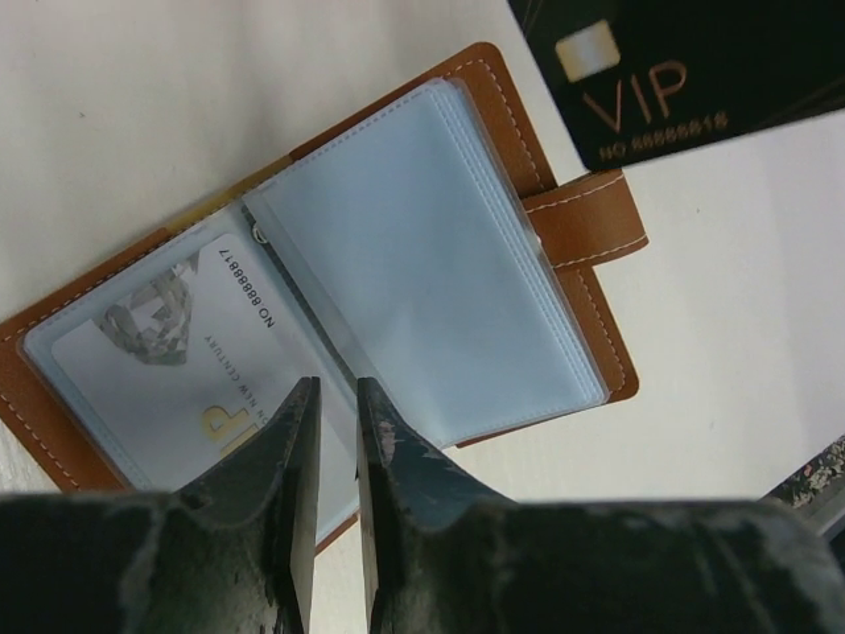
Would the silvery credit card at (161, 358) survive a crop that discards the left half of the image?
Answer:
no
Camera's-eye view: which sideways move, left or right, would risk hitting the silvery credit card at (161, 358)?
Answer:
left
